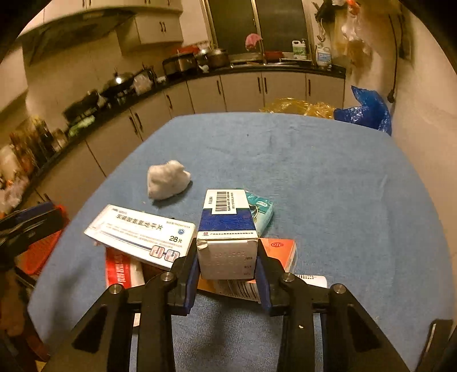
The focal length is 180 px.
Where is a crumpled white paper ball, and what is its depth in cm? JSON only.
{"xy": [167, 180], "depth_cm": 22.5}
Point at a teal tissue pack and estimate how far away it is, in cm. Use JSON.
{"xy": [261, 209], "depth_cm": 19.4}
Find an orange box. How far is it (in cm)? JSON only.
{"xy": [281, 252], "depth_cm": 11.9}
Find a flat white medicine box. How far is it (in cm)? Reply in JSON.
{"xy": [143, 232], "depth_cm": 14.3}
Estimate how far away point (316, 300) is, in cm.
6.2
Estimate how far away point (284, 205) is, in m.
0.213
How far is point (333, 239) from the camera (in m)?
0.167
